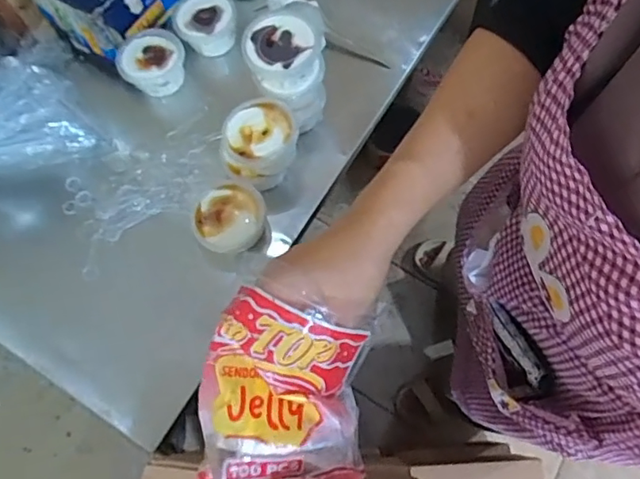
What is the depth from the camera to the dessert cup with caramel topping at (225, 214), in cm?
56.4
